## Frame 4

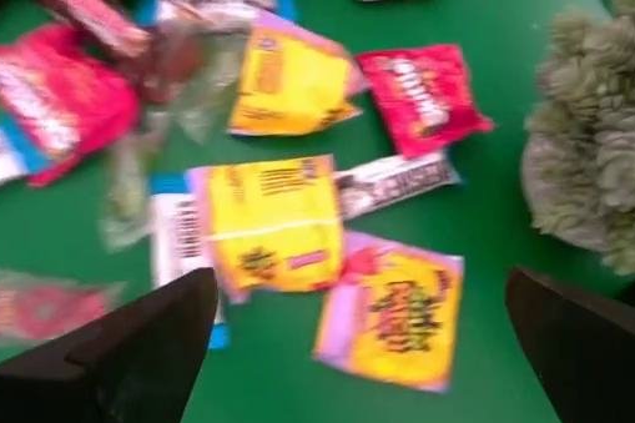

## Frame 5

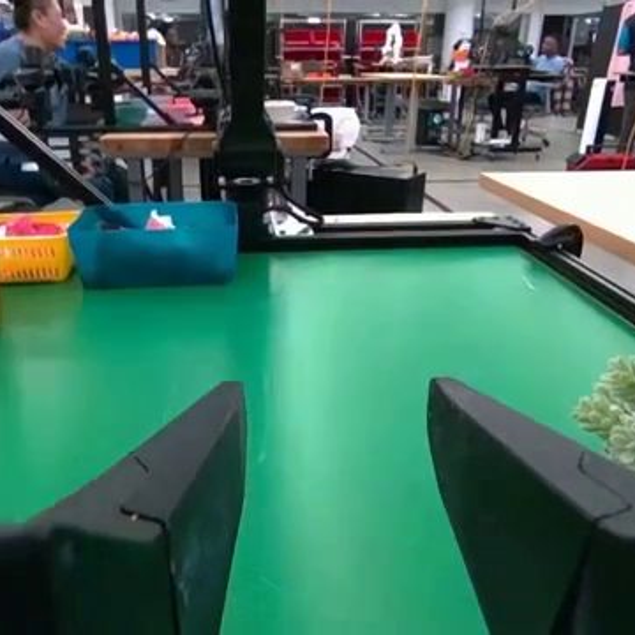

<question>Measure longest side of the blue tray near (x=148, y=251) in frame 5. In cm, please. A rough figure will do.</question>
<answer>19</answer>
